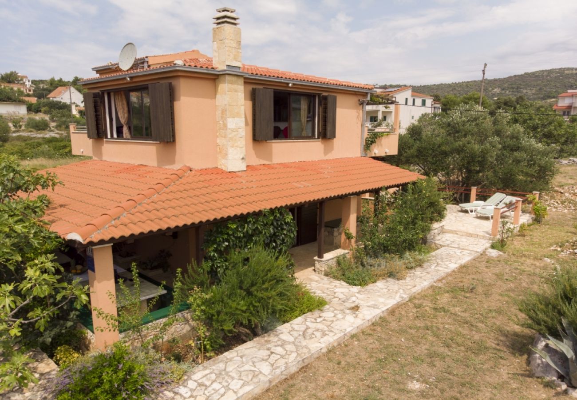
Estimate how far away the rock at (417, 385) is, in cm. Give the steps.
Edge pixels: (407, 385), (428, 386)
Actual span ~ 37.1 cm
Span in the image = sqrt((428 - 407)**2 + (386 - 385)**2) = 21 px
Focal length ~ 370 px
Depth = focal length * actual span / span in the image = 370 * 37.1 / 21 = 653.7 cm
